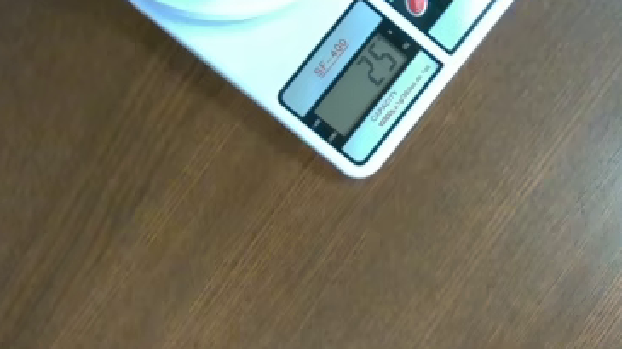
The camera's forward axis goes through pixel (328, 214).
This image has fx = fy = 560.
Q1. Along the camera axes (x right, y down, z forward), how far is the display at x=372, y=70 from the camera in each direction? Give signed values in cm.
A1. (2.4, -7.3, 27.9)

